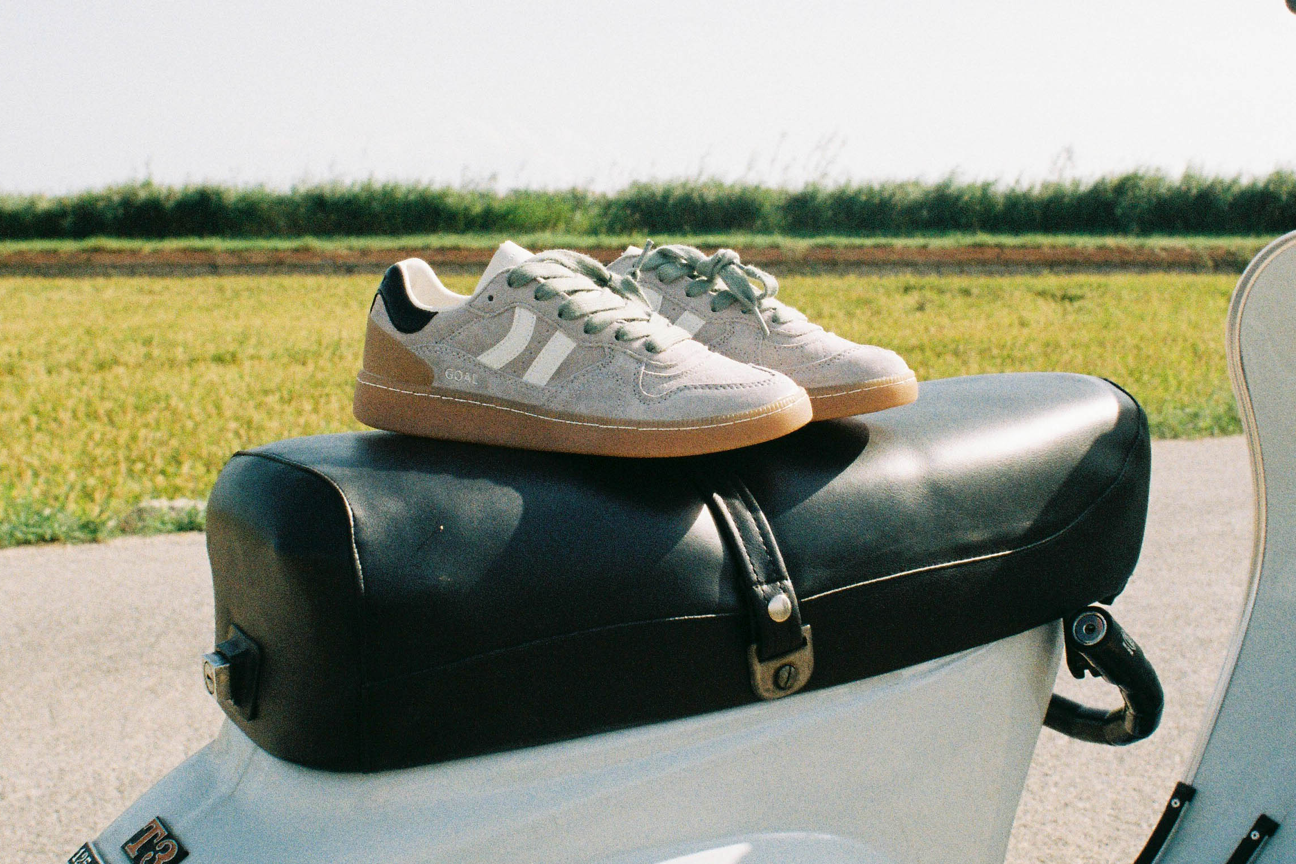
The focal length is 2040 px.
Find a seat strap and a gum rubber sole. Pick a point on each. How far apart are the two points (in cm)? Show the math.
Seat strap: pixel (763, 592), depth ≈ 119.7 cm
Gum rubber sole: pixel (560, 427), depth ≈ 122.1 cm
Gap in the image plane ≈ 15.4 cm
Depth gap = 122.1 - 119.7 = 2.4 cm
Straight-line distance = √(gap in the image plane² + depth gap²) = √(15.4² + 2.4²) = 15.6 cm
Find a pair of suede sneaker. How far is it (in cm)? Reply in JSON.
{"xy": [612, 356], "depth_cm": 123.7}
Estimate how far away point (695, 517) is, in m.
1.206
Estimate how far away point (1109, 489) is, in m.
1.376
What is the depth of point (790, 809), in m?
1.237
